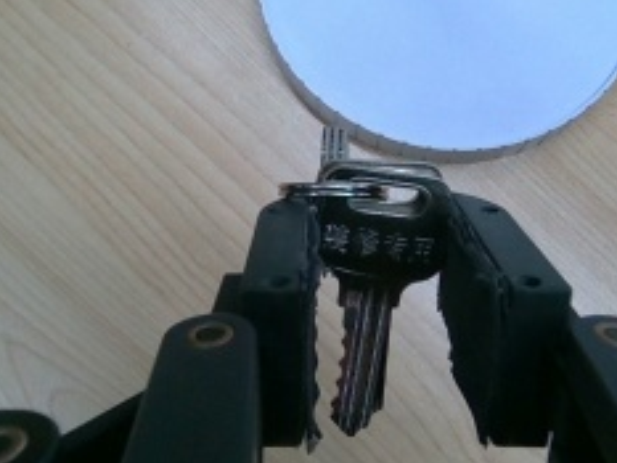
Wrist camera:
camera range to point (x=435, y=443) = 22.4 centimeters
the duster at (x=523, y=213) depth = not found
key visible = yes
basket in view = no
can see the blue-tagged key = no
